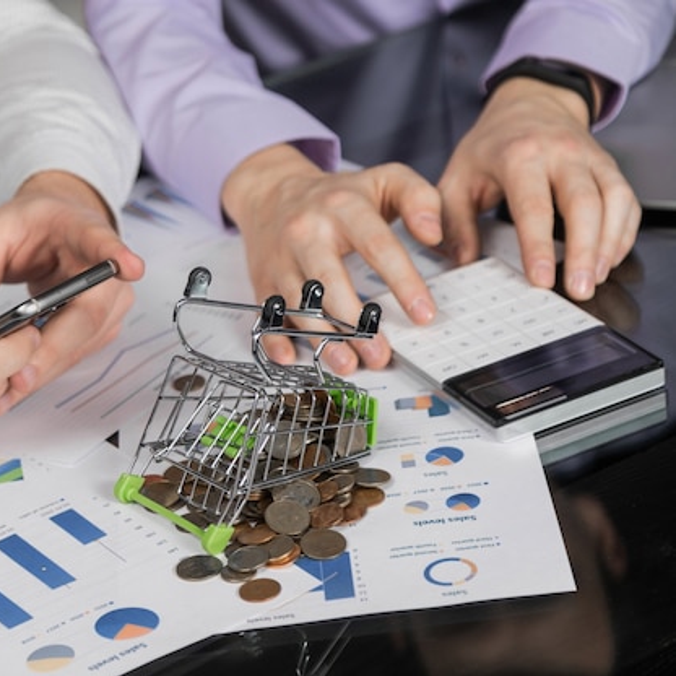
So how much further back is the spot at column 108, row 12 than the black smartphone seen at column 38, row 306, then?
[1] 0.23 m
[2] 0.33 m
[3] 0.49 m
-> 3
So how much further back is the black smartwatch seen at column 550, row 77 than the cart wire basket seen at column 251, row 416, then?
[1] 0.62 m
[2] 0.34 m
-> 2
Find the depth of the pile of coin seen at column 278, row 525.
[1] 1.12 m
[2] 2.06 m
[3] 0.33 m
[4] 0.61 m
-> 1
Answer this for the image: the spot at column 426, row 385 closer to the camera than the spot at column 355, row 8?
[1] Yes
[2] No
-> 1
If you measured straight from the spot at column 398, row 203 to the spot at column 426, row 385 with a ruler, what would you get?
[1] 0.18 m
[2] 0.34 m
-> 1
